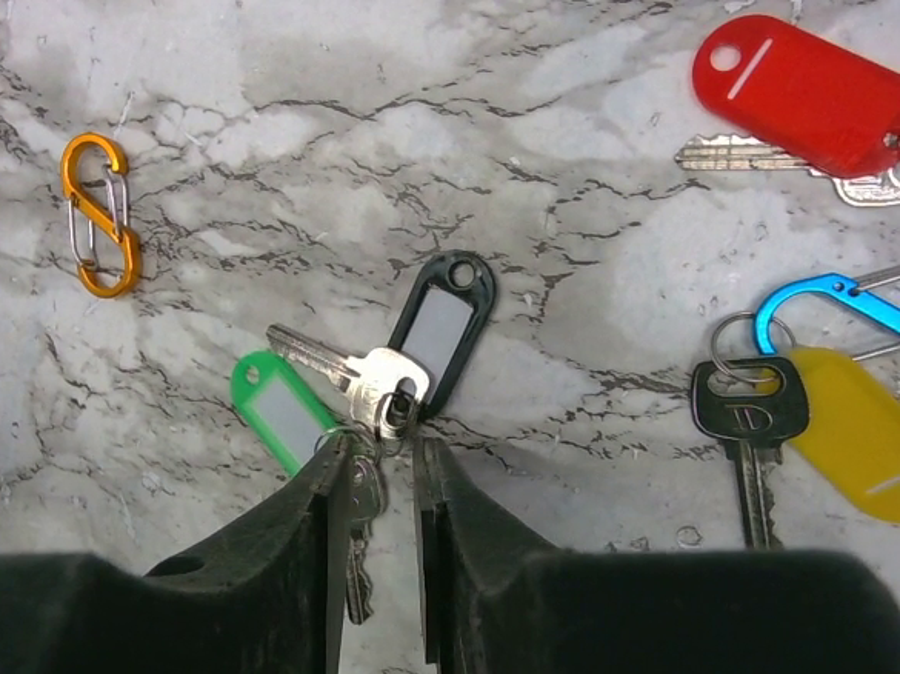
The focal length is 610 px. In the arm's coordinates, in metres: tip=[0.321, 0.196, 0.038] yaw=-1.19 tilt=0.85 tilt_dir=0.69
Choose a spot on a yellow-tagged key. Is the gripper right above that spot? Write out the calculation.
Yellow-tagged key: at (850, 442)
Spot straight below the gripper: (409, 432)
Offset right in the image ≈ 0.104 m
Offset up in the image ≈ 0.004 m
Image right, in the arm's axes = (cos(yaw), sin(yaw)) = (cos(-1.19), sin(-1.19)) = (0.372, -0.928)
Image up, in the arm's axes = (-sin(yaw), cos(yaw)) = (0.928, 0.372)
Move = offset right × image right + offset up × image up = 0.104 × (0.372, -0.928) + 0.004 × (0.928, 0.372) = (0.042, -0.095) m
Goal = tip + move = (0.321, 0.196) + (0.042, -0.095) = (0.363, 0.101) m
Length of the move = √(0.042² + (-0.095)²) = 0.104 m
Lined up (within 0.02 m)? 0.104 ≥ 0.02, so no
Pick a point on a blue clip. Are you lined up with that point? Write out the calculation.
Blue clip: at (846, 291)
Spot straight below the gripper: (409, 432)
Offset right in the image ≈ 0.102 m
Offset up in the image ≈ 0.037 m
Image right, in the arm's axes = (cos(yaw), sin(yaw)) = (cos(-1.19), sin(-1.19)) = (0.372, -0.928)
Image up, in the arm's axes = (-sin(yaw), cos(yaw)) = (0.928, 0.372)
Move = offset right × image right + offset up × image up = 0.102 × (0.372, -0.928) + 0.037 × (0.928, 0.372) = (0.072, -0.081) m
Goal = tip + move = (0.321, 0.196) + (0.072, -0.081) = (0.393, 0.115) m
Length of the move = √(0.072² + (-0.081)²) = 0.108 m
Lined up (within 0.02 m)? 0.108 ≥ 0.02, so no
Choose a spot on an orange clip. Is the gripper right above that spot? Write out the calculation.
Orange clip: at (111, 223)
Spot straight below the gripper: (409, 432)
Offset right in the image ≈ -0.095 m
Offset up in the image ≈ 0.062 m
Image right, in the arm's axes = (cos(yaw), sin(yaw)) = (cos(-1.19), sin(-1.19)) = (0.372, -0.928)
Image up, in the arm's axes = (-sin(yaw), cos(yaw)) = (0.928, 0.372)
Move = offset right × image right + offset up × image up = -0.095 × (0.372, -0.928) + 0.062 × (0.928, 0.372) = (0.022, 0.111) m
Goal = tip + move = (0.321, 0.196) + (0.022, 0.111) = (0.343, 0.307) m
Length of the move = √(0.022² + 0.111²) = 0.113 m
Lined up (within 0.02 m)? 0.113 ≥ 0.02, so no
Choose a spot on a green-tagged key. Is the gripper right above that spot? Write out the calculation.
Green-tagged key: at (279, 407)
Spot straight below the gripper: (409, 432)
Offset right in the image ≈ -0.040 m
Offset up in the image ≈ 0.006 m
Image right, in the arm's axes = (cos(yaw), sin(yaw)) = (cos(-1.19), sin(-1.19)) = (0.372, -0.928)
Image up, in the arm's axes = (-sin(yaw), cos(yaw)) = (0.928, 0.372)
Move = offset right × image right + offset up × image up = -0.040 × (0.372, -0.928) + 0.006 × (0.928, 0.372) = (-0.009, 0.039) m
Goal = tip + move = (0.321, 0.196) + (-0.009, 0.039) = (0.312, 0.235) m
Length of the move = √((-0.009)² + 0.039²) = 0.040 m
Lined up (within 0.02 m)? 0.040 ≥ 0.02, so no
